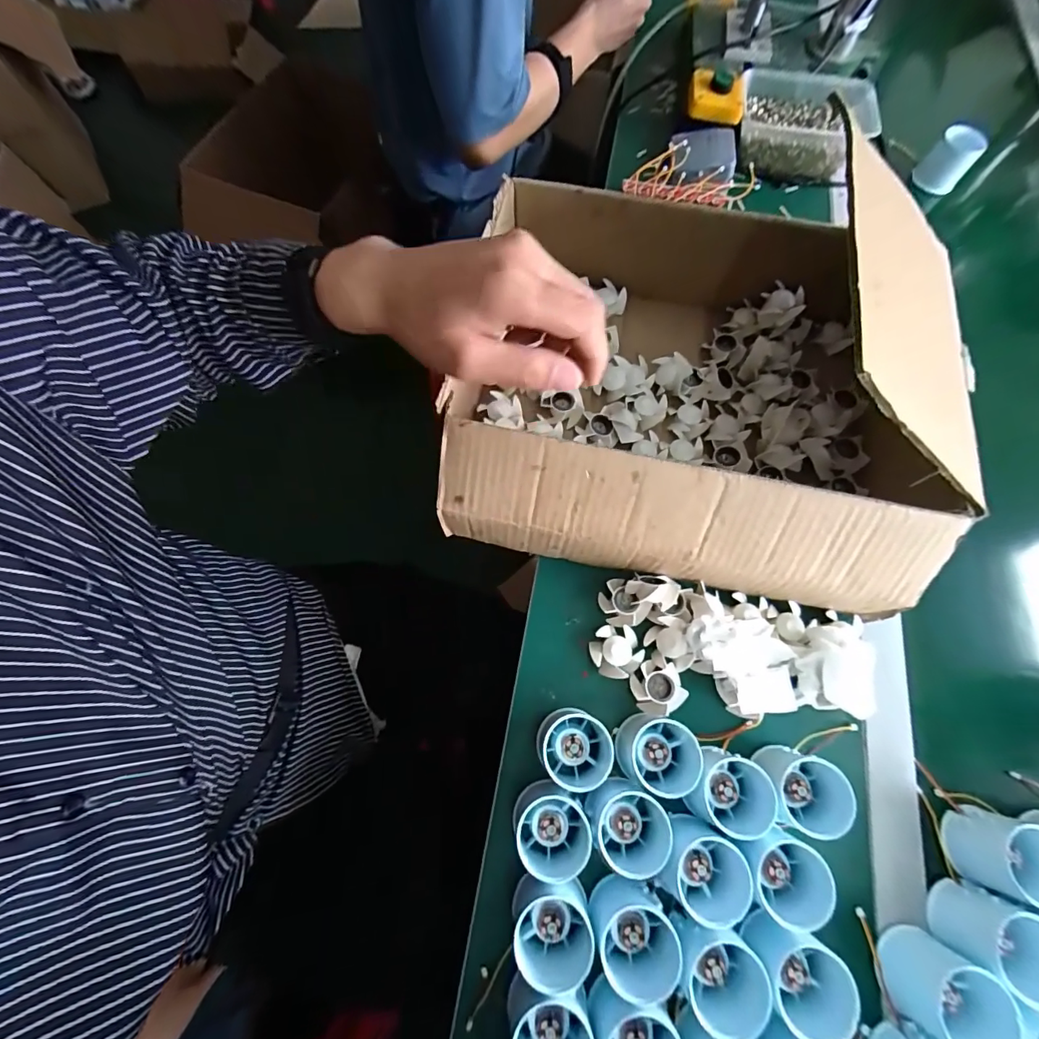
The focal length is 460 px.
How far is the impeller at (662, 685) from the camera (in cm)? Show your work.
Edges: (630, 691), (688, 691)
Real size ≈ 4.8 cm
Apparent size = 688 − 630 = 58 px
Distance = focal length × real size ÷ apparent size = 460 × 4.8 ÷ 58 = 38.1 cm
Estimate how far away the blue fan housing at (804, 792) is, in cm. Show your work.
Edges: (750, 757), (856, 814)
Real size ≈ 9.1 cm
Apparent size = √((856 − 750)² + (814 − 757)²) = 120 px
Distance = focal length × real size ÷ apparent size = 460 × 9.1 ÷ 120 = 34.9 cm
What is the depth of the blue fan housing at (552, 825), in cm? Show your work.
Edges: (550, 779), (550, 883)
Real size ≈ 7.7 cm
Apparent size = 883 − 779 = 104 px
Distance = focal length × real size ÷ apparent size = 460 × 7.7 ÷ 104 = 34.1 cm
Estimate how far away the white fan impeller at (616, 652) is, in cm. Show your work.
Edges: (588, 651), (644, 651)
Real size ≈ 4.9 cm
Apparent size = 644 − 588 = 56 px
Distance = focal length × real size ÷ apparent size = 460 × 4.9 ÷ 56 = 40.2 cm
